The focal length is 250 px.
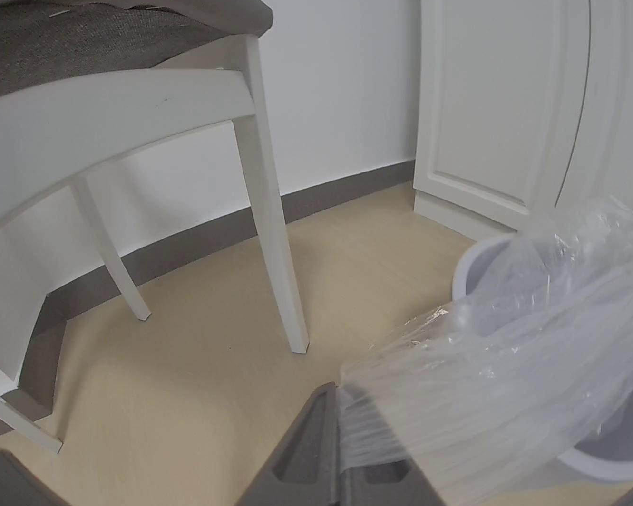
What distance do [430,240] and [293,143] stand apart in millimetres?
474

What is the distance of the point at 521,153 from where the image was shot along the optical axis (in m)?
0.412

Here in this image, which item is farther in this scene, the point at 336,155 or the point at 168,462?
the point at 336,155

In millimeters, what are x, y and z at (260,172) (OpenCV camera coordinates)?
(-54, -78, 232)

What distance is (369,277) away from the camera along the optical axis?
21.35 inches

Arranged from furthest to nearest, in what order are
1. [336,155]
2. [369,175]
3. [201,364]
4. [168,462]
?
[369,175] > [336,155] > [201,364] > [168,462]

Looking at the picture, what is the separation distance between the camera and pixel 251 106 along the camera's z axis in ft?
0.620

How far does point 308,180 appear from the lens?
763mm

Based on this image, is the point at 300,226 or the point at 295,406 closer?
the point at 295,406

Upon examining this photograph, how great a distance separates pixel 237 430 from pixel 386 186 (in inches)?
36.92

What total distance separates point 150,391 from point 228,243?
443mm

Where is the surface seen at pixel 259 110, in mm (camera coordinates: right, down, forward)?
(-52, -127, 201)

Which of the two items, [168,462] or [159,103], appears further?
[168,462]

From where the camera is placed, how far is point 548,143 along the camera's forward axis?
1.155 ft

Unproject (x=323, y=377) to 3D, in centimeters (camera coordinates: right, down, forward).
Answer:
(0.9, 19.3, 35.8)

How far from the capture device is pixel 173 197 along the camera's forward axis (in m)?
0.567

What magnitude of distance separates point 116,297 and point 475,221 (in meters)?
0.996

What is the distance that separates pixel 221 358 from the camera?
15.77 inches

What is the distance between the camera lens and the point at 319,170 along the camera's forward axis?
2.521 feet

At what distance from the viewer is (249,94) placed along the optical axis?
0.186 metres

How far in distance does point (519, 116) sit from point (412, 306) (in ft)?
1.557

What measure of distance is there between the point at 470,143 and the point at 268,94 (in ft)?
1.717

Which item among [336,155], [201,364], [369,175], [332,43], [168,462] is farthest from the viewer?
[369,175]
